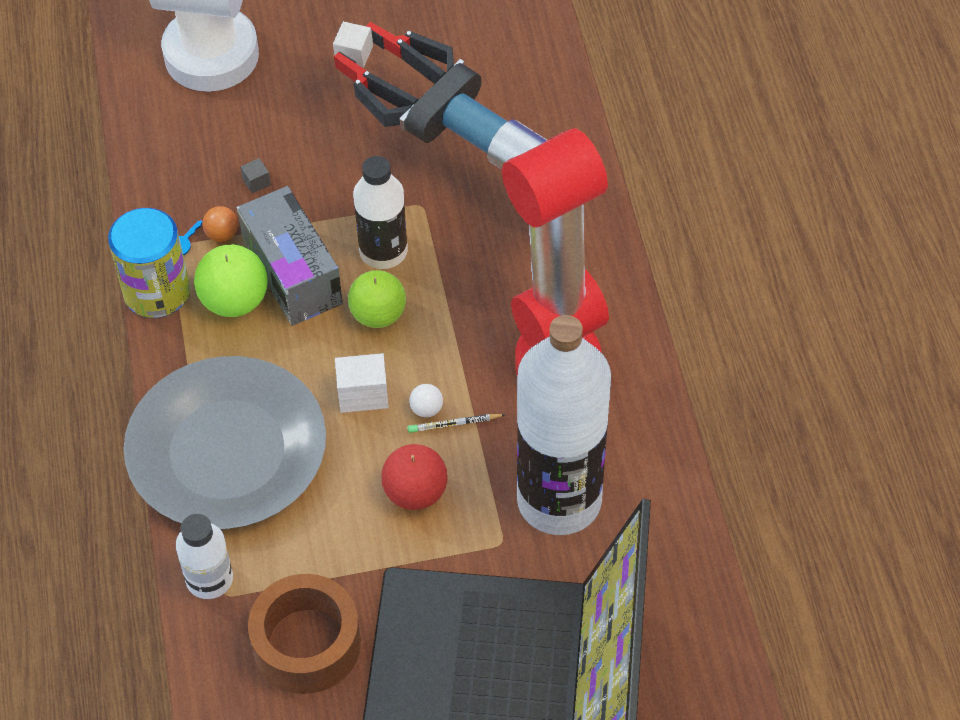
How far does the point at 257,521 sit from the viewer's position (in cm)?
209.2

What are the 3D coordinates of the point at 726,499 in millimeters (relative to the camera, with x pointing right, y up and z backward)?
(380, -215, -3165)

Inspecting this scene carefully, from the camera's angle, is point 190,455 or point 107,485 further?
point 107,485

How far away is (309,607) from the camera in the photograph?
2.057 metres

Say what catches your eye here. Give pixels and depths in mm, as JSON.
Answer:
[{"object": "ball", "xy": [220, 224], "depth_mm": 2286}, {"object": "box", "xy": [291, 255], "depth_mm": 2219}]

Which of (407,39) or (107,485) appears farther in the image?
(107,485)

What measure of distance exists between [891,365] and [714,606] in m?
1.332

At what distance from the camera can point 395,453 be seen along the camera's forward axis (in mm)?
2096

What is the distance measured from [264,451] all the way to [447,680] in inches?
13.00

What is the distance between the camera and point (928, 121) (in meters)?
3.576

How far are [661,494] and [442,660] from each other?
0.296 metres

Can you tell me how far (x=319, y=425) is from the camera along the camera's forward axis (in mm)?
2156

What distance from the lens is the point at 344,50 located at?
2296 millimetres

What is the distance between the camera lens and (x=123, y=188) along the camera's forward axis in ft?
7.747

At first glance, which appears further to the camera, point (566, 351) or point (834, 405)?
point (834, 405)

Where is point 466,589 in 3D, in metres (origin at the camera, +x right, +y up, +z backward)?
(-0.014, -0.230, -2.058)

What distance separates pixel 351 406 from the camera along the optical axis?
85.82 inches

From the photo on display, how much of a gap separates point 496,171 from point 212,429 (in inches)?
18.20
